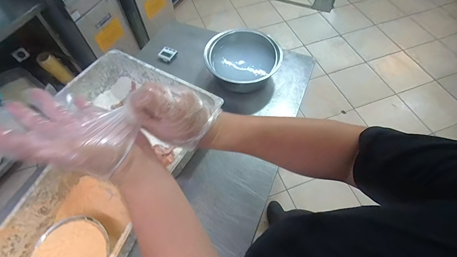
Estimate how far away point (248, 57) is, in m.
0.94
